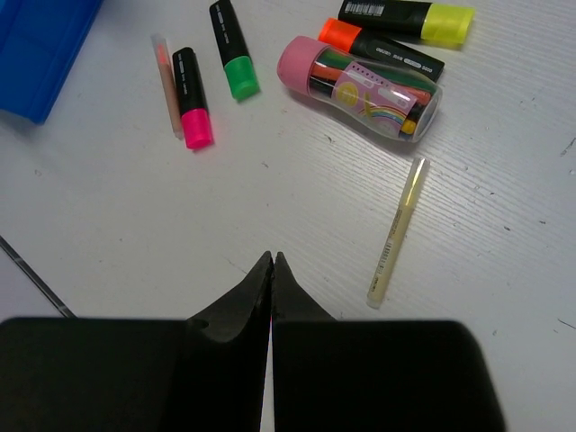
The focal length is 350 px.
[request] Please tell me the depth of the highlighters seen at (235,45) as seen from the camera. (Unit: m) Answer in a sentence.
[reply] The highlighters seen at (235,45) are at a depth of 0.326 m.
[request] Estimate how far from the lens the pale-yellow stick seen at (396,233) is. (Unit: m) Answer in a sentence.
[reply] The pale-yellow stick seen at (396,233) lies at roughly 0.266 m from the camera.
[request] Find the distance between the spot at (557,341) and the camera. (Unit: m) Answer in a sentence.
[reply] As far as I can tell, the spot at (557,341) is 0.232 m from the camera.
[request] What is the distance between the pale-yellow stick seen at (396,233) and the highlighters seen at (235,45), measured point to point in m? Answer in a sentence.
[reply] Between the pale-yellow stick seen at (396,233) and the highlighters seen at (235,45), the distance is 0.225 m.
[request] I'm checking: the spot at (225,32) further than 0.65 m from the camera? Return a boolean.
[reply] false
